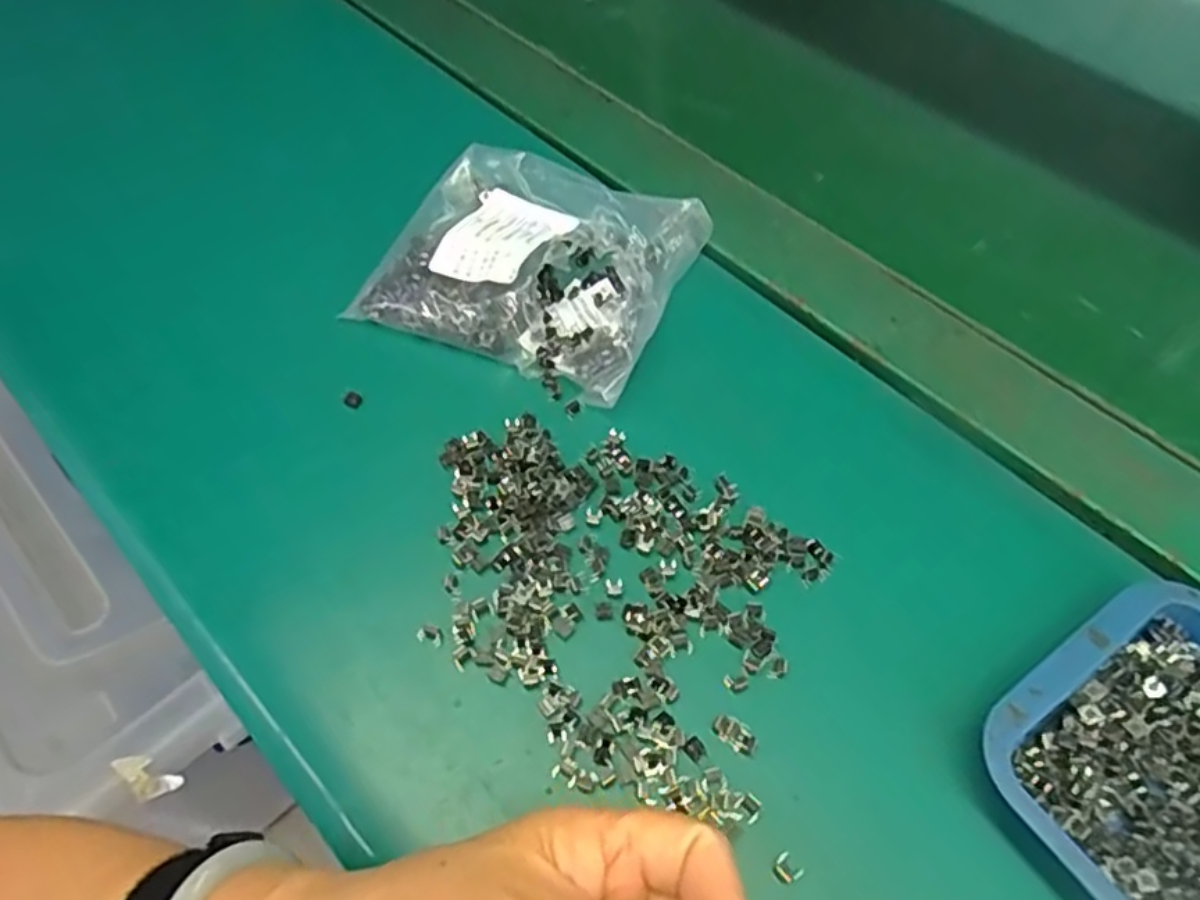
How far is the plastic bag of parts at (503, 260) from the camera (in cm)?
40.1
